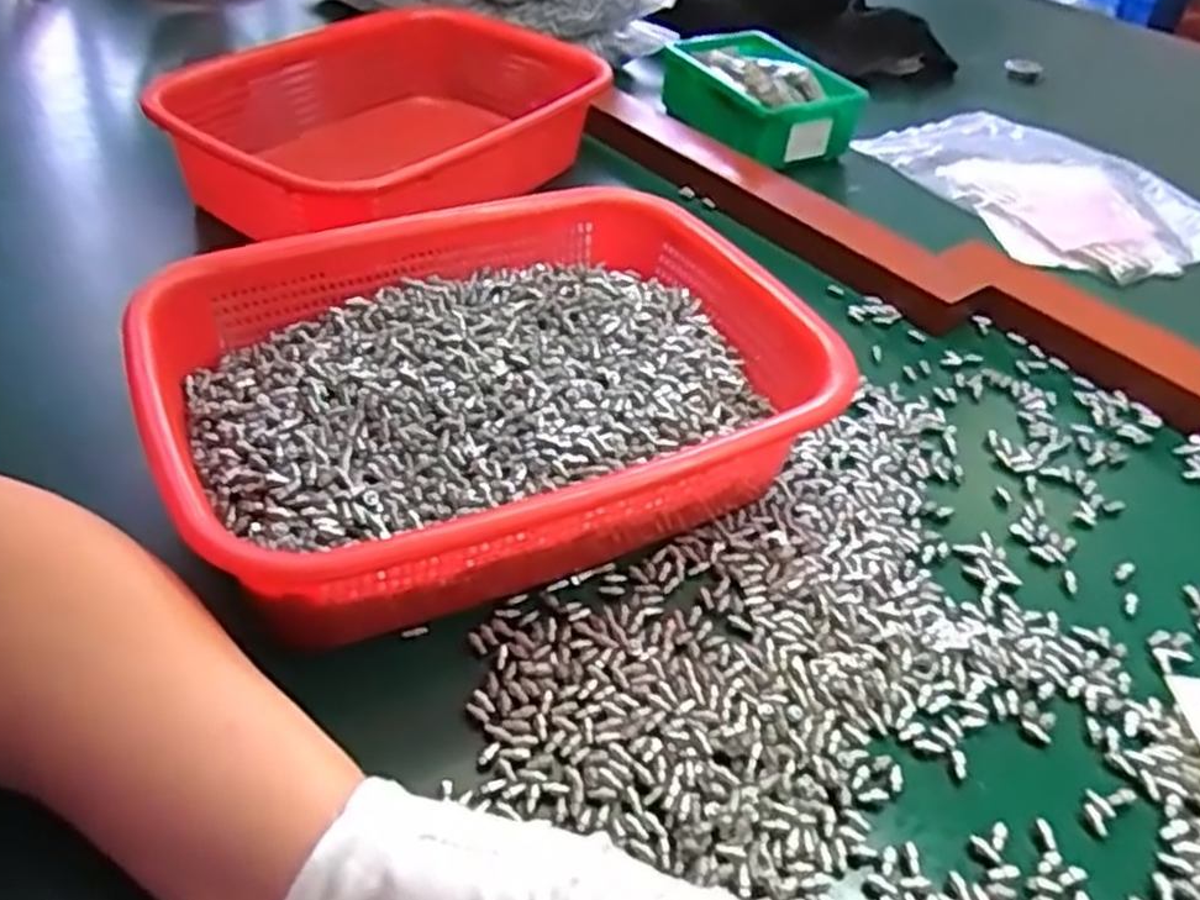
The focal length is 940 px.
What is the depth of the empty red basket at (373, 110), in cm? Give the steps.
Edges: (173, 151), (610, 73)
True size ~ 31.3 cm
Apparent size = sqrt((610 - 173)**2 + (151 - 73)**2) = 444 px
Depth = focal length * true size / apparent size = 940 * 31.3 / 444 = 66.3 cm
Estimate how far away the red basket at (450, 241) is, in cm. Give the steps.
Edges: (170, 520), (837, 330)
True size ~ 31.8 cm
Apparent size = sqrt((837 - 170)**2 + (520 - 330)**2) = 694 px
Depth = focal length * true size / apparent size = 940 * 31.8 / 694 = 43.1 cm
